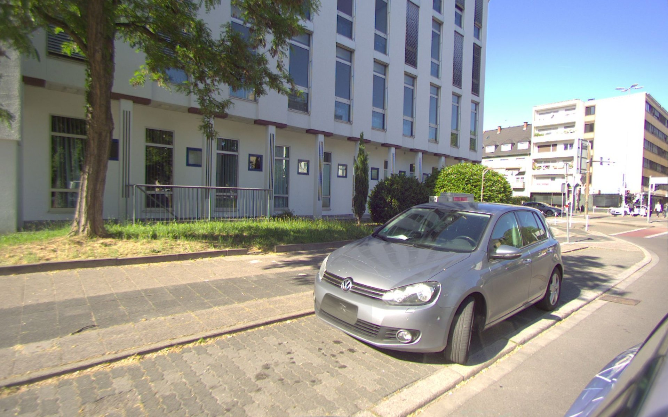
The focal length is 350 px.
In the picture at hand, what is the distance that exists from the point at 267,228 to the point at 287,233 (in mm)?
636

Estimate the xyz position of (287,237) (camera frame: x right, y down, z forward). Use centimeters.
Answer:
(-106, 81, 866)

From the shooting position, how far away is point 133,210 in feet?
36.2

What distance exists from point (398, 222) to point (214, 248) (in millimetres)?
4076

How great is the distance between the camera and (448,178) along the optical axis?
1805cm

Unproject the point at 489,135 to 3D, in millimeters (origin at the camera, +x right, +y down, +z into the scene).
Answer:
(34653, -14494, 74730)

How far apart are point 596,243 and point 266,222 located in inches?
474

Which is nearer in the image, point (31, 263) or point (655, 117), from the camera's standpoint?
point (31, 263)

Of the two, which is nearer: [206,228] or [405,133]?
[206,228]

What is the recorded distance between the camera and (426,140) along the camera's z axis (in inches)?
759

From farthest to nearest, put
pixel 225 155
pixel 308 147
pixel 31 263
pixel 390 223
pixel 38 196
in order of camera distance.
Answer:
pixel 308 147
pixel 225 155
pixel 38 196
pixel 31 263
pixel 390 223

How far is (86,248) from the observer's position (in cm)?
615

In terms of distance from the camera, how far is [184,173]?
1215 centimetres

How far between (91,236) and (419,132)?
16.1m

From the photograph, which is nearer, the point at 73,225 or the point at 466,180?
the point at 73,225

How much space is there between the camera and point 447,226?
566 cm

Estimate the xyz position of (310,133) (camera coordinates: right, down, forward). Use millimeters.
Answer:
(-846, -3083, 15666)

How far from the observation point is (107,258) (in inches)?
231

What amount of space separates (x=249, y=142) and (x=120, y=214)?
5462 mm

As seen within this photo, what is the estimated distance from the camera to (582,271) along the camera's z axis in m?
7.71

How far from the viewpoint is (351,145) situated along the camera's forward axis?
56.9 feet

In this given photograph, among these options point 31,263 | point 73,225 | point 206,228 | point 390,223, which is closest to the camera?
point 390,223

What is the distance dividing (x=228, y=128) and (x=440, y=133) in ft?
41.5
